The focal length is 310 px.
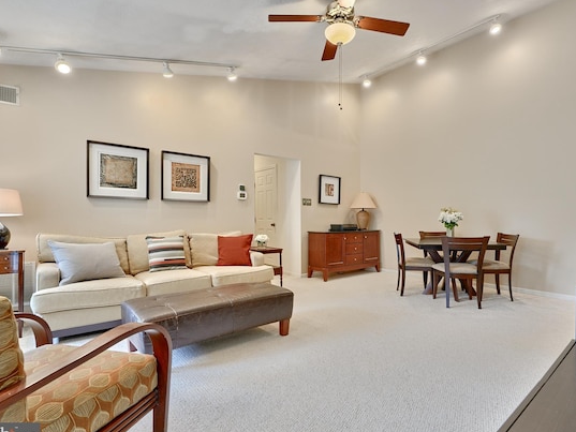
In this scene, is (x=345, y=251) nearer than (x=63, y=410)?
No

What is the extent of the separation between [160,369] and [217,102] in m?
4.09

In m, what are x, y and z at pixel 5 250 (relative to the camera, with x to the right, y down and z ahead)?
(-2.48, 0.31, 2.93)

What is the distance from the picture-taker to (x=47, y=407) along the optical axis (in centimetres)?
107

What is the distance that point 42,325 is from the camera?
169 cm

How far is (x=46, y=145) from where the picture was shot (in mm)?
3583

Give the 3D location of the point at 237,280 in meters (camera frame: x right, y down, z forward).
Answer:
(-0.56, 0.73, 3.55)

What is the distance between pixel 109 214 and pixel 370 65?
4611 millimetres

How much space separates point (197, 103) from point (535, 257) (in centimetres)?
522

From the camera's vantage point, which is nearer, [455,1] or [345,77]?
[455,1]

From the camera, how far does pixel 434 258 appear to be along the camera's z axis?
4.19 metres

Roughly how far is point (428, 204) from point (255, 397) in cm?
452

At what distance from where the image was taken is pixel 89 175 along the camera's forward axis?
3.79m

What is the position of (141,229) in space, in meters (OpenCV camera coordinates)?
(-1.86, 0.18, 4.12)

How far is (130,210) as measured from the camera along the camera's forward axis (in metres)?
4.06

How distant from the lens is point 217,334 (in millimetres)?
2392

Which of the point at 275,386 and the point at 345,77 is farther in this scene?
the point at 345,77

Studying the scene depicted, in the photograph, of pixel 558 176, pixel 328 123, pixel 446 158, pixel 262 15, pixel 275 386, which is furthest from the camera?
pixel 328 123

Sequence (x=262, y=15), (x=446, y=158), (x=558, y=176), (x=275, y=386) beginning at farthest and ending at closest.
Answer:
1. (x=446, y=158)
2. (x=558, y=176)
3. (x=262, y=15)
4. (x=275, y=386)

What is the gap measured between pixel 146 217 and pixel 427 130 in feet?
15.4

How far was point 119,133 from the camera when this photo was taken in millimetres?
3978

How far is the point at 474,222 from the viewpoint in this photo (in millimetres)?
4675

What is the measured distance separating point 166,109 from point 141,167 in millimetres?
873
